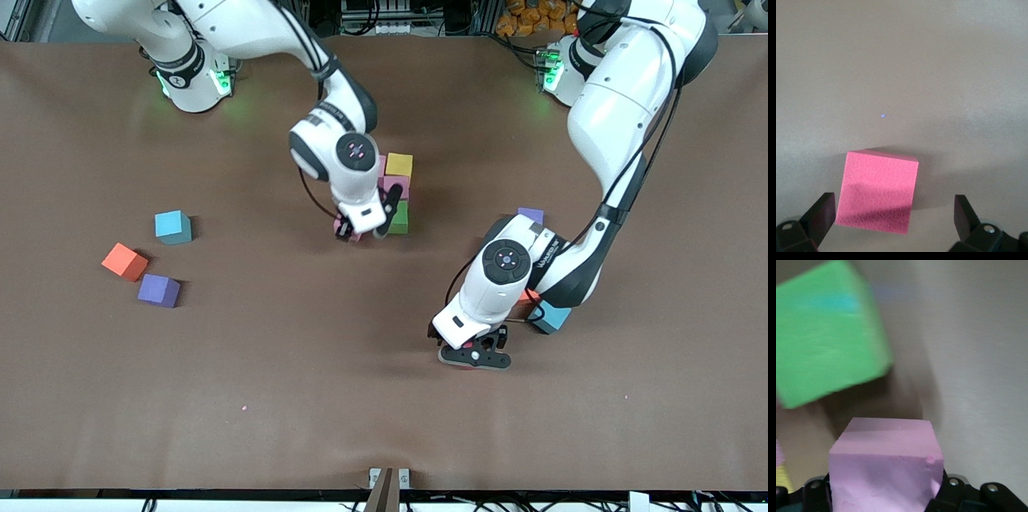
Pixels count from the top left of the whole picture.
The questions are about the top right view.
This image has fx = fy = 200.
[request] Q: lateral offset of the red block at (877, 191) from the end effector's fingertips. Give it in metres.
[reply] Left by 0.014 metres.
